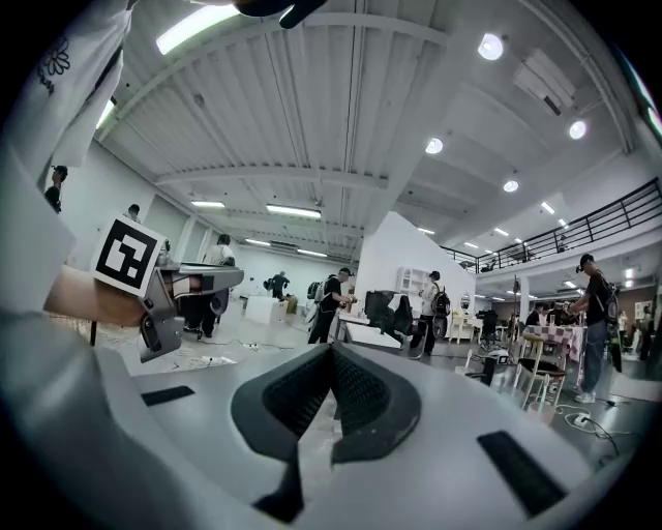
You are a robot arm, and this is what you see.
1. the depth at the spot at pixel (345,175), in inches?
~82.2 in
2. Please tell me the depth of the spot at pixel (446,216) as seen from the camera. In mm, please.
~6436 mm
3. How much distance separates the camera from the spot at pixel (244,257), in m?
~5.481 m
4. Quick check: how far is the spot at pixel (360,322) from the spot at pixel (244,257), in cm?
~510.1 cm
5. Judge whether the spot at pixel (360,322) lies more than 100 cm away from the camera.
yes
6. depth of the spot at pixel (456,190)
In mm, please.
~5024 mm
